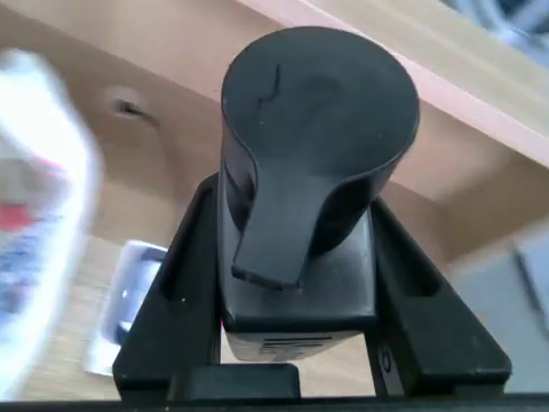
1. What is the distance between the camera and point (474,370), in metres?
0.067
2. in the picture how much farther away point (492,112) is than point (381,299)
Answer in metres.
0.303
3. How far apart are point (79,65) and point (468,365) in real space, point to point, in metres?
0.552
